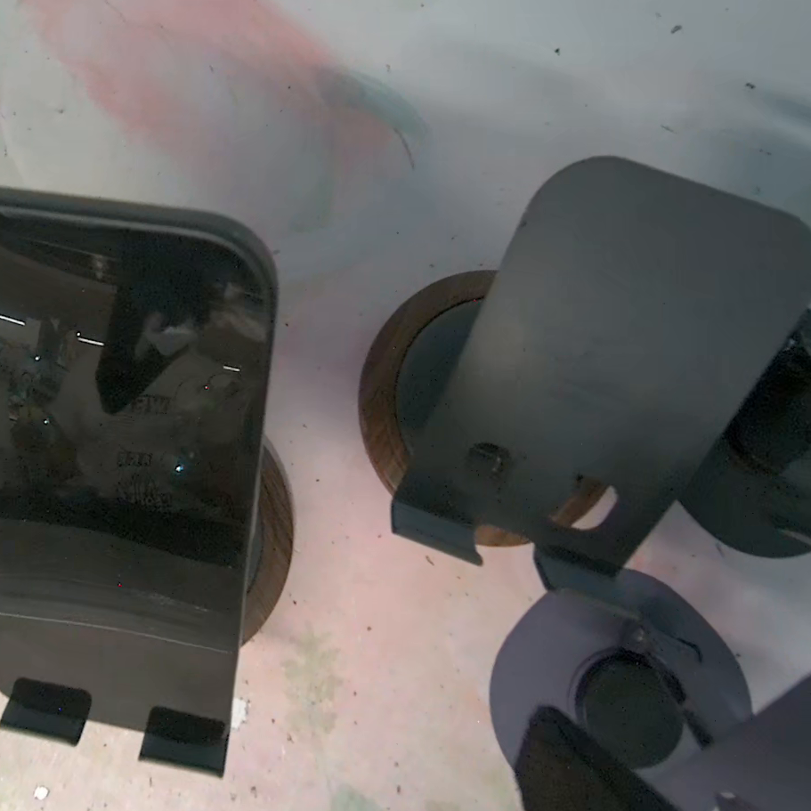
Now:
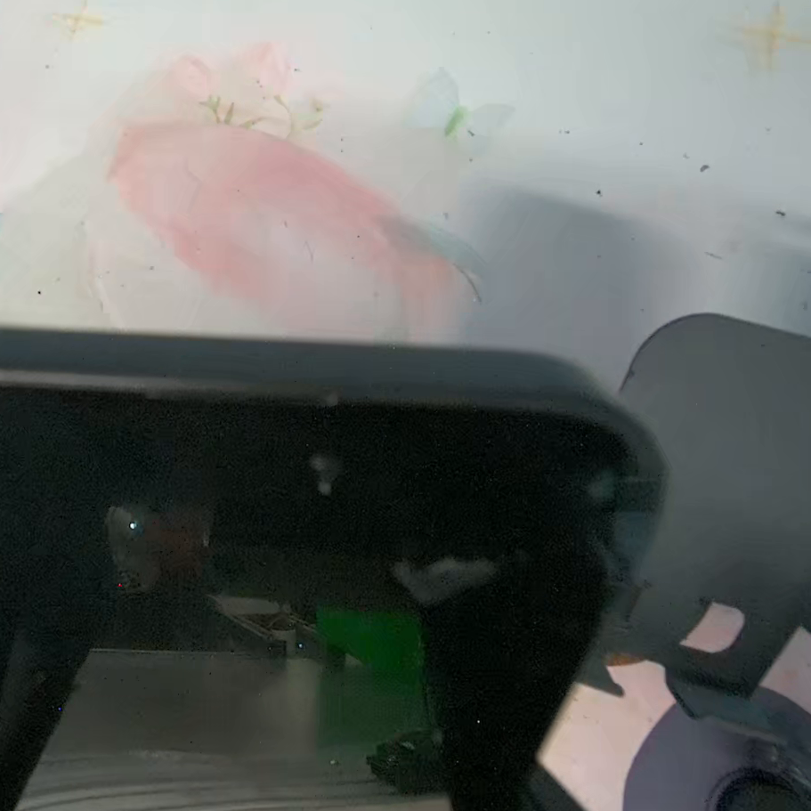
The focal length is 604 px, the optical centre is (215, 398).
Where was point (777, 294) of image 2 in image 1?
[729, 175]
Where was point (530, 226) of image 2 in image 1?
[476, 86]
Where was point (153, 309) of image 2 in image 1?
[61, 158]
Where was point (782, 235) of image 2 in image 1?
[748, 110]
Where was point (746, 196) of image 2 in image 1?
[716, 64]
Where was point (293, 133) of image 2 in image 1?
out of view
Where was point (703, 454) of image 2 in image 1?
[588, 317]
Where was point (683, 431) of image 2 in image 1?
[569, 291]
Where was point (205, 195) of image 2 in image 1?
[125, 31]
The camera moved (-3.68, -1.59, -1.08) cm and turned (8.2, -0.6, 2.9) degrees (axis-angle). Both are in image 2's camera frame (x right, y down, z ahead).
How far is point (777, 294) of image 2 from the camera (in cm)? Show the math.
In image 1: (729, 175)
Lens distortion: small, but non-square pixels can throw off triangulation
Estimated depth ≈ 25.0 cm
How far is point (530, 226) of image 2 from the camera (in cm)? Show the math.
In image 1: (476, 86)
Lens distortion: small, but non-square pixels can throw off triangulation
Estimated depth ≈ 26.5 cm
